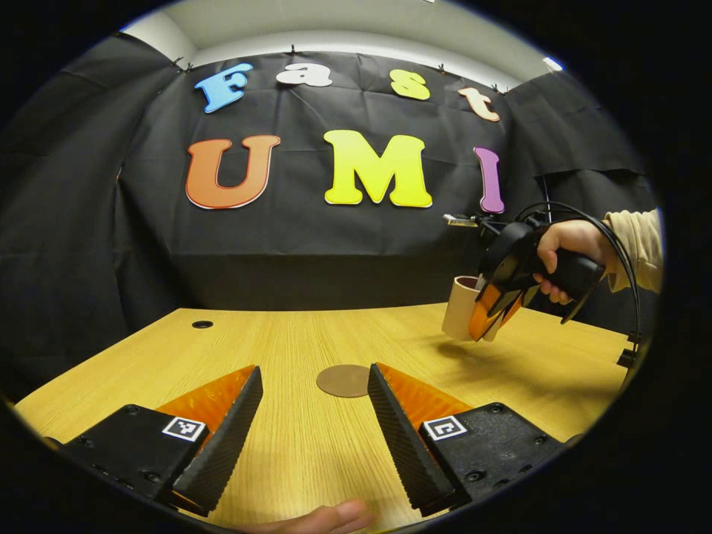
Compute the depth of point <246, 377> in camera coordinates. about 117 mm
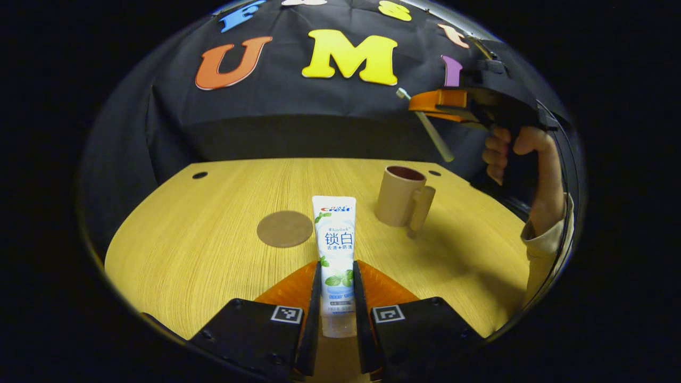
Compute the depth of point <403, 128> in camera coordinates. about 588 mm
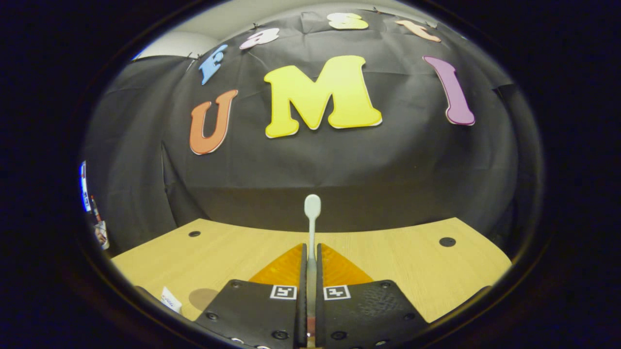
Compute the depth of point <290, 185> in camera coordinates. about 442 mm
